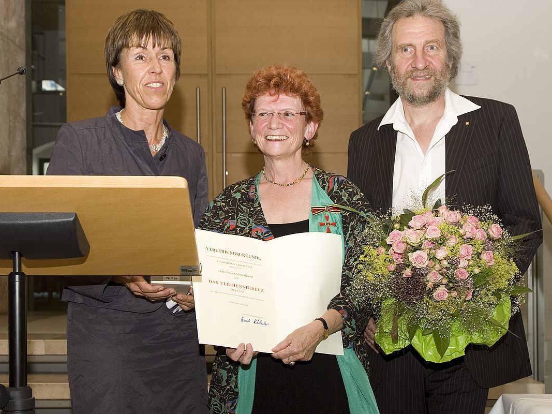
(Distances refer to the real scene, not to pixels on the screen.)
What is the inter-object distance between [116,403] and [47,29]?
4903 mm

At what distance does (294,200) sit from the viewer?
216 cm

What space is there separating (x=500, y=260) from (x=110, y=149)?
1386 millimetres

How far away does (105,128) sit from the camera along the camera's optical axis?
224 cm

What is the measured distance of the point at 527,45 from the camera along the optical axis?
512 centimetres

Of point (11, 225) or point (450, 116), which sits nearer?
point (11, 225)

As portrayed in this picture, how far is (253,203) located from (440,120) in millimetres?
821

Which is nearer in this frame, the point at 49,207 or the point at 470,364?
the point at 49,207

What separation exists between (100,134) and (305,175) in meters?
0.77

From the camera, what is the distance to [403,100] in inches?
95.8

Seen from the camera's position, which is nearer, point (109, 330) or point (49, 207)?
point (49, 207)

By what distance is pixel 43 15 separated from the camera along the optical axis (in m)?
5.96

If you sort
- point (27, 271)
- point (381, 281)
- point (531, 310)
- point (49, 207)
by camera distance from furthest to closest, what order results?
point (531, 310)
point (381, 281)
point (27, 271)
point (49, 207)

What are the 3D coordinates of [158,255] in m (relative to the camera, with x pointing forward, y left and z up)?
(1.38, 0.27, -0.11)

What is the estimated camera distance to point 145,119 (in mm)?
2315

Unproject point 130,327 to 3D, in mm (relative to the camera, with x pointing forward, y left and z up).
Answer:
(2135, 517, -430)

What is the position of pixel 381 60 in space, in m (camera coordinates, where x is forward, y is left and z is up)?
(2.58, -0.46, 0.64)

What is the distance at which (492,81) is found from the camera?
5.14 metres

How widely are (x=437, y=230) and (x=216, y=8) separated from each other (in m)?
4.40

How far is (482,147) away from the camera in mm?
2226

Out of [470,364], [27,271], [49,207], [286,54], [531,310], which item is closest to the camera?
[49,207]

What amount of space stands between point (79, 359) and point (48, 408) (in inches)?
87.2

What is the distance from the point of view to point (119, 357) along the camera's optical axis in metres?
2.10
